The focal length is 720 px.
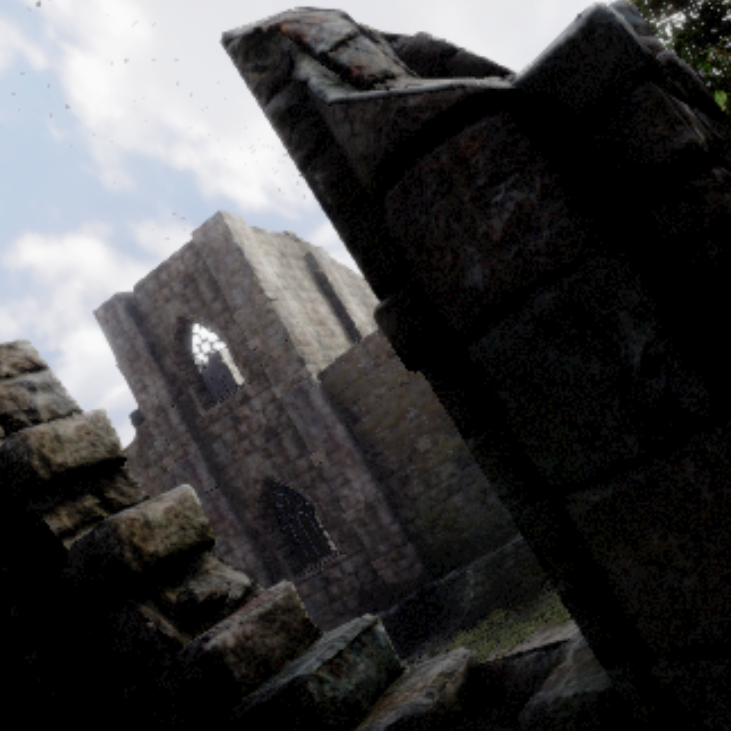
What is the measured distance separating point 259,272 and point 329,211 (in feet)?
65.5

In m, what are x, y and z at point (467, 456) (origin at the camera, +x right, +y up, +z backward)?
(2.87, -2.55, -20.31)

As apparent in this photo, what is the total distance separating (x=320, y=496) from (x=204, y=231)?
9019 mm

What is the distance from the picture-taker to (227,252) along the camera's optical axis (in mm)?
22723

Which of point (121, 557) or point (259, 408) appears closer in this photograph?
point (121, 557)

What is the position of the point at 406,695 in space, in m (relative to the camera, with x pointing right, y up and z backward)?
(0.23, -1.83, -4.02)

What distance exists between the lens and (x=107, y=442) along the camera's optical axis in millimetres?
5721

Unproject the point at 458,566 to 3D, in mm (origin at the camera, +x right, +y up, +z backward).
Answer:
(2620, -5697, -20410)

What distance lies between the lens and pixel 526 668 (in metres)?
3.94

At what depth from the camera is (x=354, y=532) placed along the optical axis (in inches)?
855

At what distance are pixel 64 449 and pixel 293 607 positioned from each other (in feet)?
6.80

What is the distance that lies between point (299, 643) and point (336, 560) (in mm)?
17681

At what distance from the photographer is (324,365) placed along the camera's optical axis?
22839 mm

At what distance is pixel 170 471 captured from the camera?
23.8 meters

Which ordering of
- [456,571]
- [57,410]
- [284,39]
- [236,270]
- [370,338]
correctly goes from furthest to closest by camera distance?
1. [236,270]
2. [370,338]
3. [456,571]
4. [57,410]
5. [284,39]

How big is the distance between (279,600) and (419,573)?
16530 mm

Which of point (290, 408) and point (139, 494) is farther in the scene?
point (290, 408)

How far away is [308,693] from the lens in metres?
3.99

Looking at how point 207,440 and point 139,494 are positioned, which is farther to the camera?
point 207,440

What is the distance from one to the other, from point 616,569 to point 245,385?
2127cm

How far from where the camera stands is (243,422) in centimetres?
2306

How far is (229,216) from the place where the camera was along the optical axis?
2312cm

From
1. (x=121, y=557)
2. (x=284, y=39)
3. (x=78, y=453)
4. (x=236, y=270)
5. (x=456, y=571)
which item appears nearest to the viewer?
(x=284, y=39)
